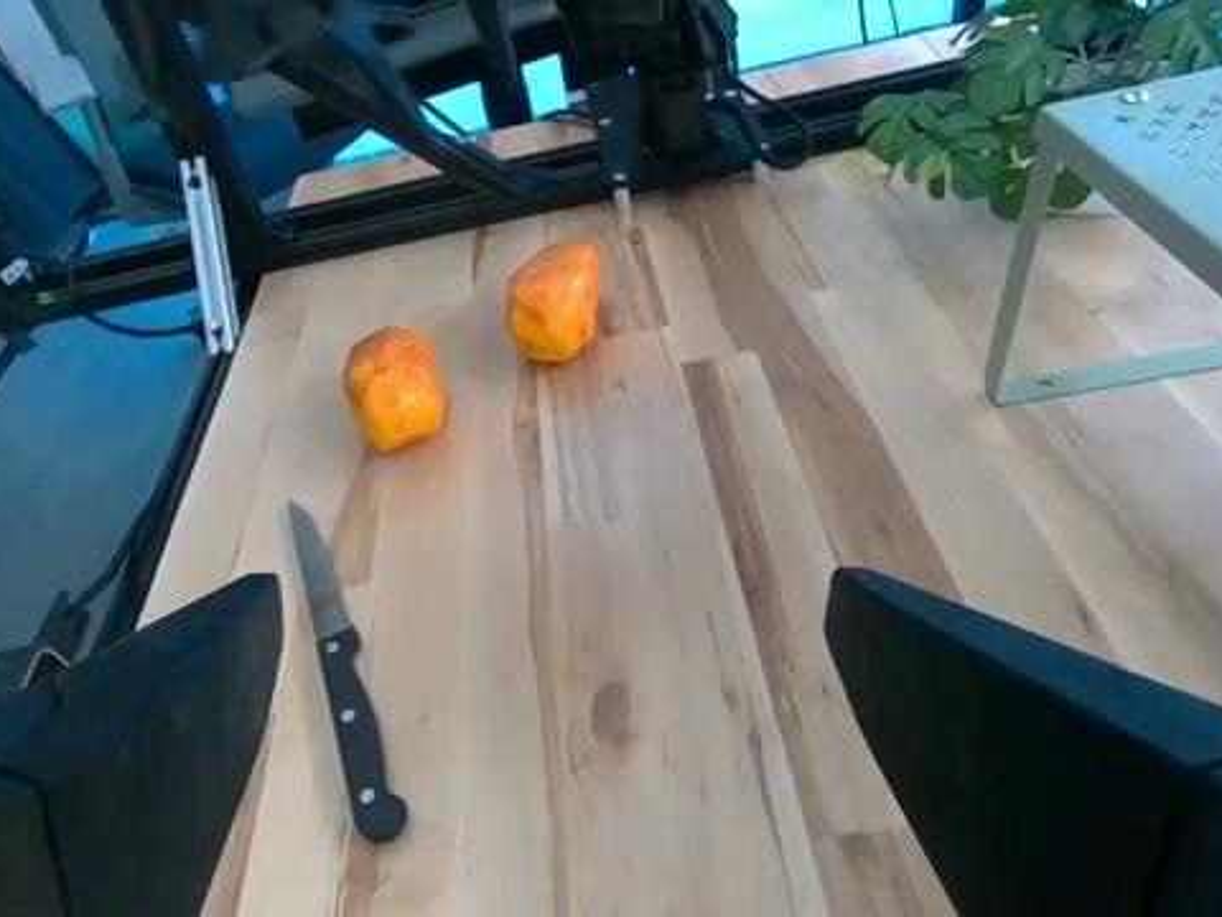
Where along the depth axis is the orange oval fruit at (393, 383), counting from the camera?
a) 471 mm b) 790 mm
a) 471 mm
How much is the width of the orange oval fruit at (393, 383)?
a) 83 mm b) 53 mm
b) 53 mm
